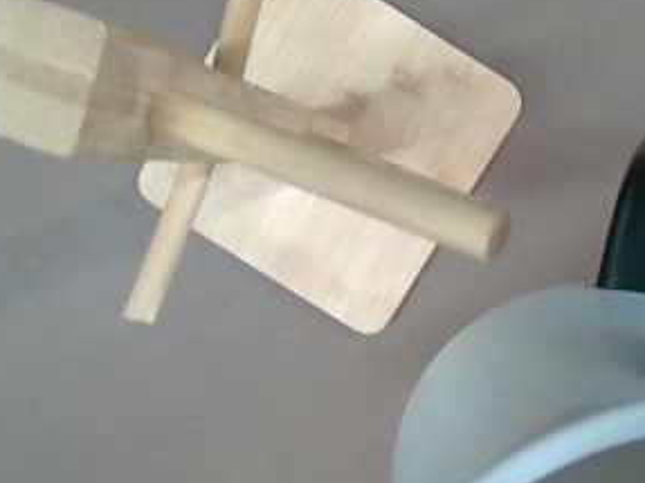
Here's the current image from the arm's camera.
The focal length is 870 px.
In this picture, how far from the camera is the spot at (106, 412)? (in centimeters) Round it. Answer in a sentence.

Its depth is about 53 cm.

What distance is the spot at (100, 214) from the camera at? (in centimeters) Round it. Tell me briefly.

Roughly 52 cm from the viewpoint.

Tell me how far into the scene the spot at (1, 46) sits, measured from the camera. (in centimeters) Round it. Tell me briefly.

Looks like 16 cm.

